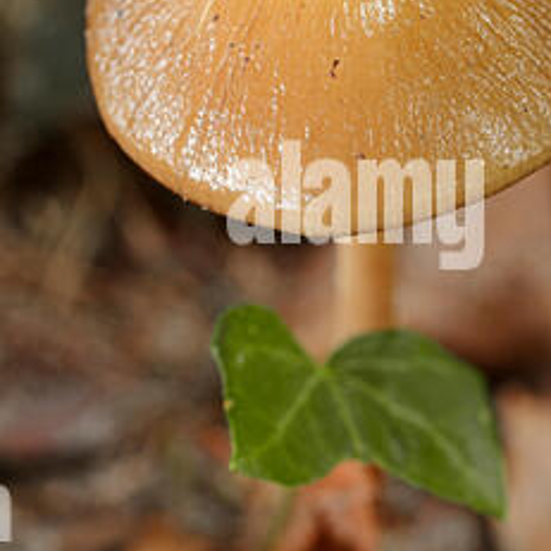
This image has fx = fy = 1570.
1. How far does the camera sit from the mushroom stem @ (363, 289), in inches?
8.2 inches
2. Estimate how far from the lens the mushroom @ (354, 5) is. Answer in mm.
169 millimetres
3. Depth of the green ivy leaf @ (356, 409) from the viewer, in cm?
19.3 centimetres
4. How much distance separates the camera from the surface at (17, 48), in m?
0.278 metres
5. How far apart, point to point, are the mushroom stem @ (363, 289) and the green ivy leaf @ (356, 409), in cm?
2.0 centimetres
